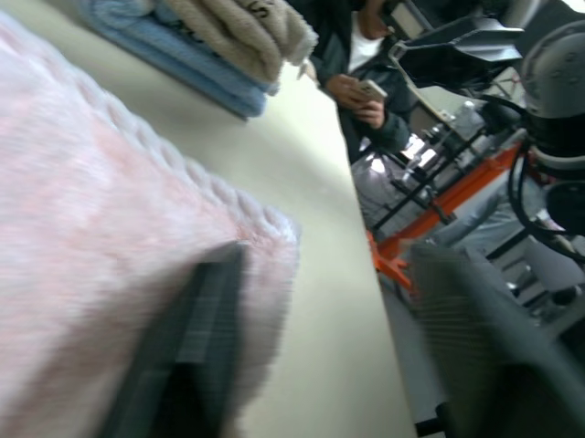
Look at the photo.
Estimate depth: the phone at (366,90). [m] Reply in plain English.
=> I'd say 0.934 m.
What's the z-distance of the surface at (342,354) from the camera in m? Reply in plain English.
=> 0.167 m from the camera.
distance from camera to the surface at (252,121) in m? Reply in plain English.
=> Estimated at 0.316 m.
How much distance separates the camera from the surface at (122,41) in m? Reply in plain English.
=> Roughly 0.229 m.
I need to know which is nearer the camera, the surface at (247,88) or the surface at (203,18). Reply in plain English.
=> The nearer one is the surface at (203,18).
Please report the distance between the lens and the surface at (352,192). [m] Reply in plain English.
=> Estimated at 0.356 m.
